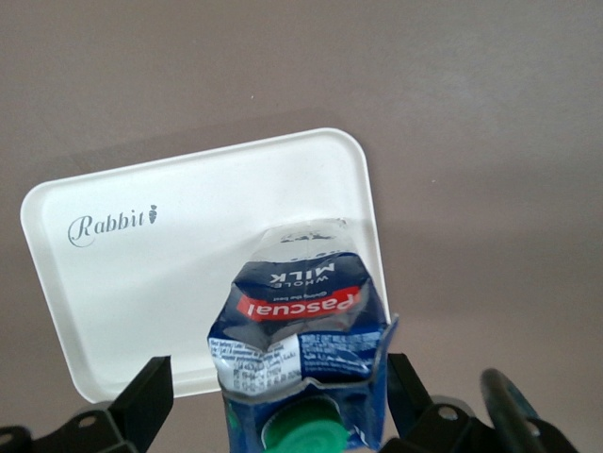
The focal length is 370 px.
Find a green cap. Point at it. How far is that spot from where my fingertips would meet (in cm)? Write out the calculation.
Where the fingertips would meet: at (279, 360), depth ≈ 16.4 cm
Green cap: at (308, 427), depth ≈ 12.8 cm
Forward = object depth - fingertip depth = 12.8 - 16.4 = -3.6 cm
Right of the fingertips ≈ 1.2 cm
Down from the fingertips ≈ 1.0 cm
Distance = √(forward² + right² + down²) = √((-3.6)² + 1.2² + 1.0²) = 3.9 cm
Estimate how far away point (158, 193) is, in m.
0.313
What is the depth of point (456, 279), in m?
0.335
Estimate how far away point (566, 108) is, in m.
0.308
